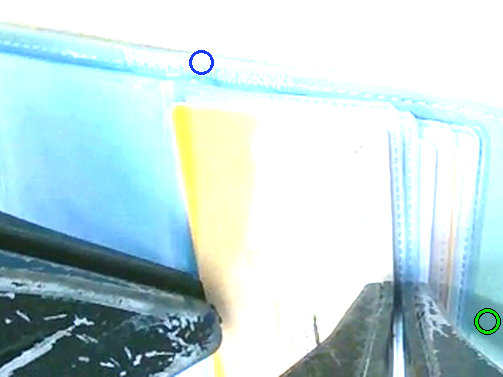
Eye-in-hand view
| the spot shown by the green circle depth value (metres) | 0.146 |
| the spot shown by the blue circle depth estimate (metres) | 0.165 |
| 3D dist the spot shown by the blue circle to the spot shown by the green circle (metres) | 0.087 |
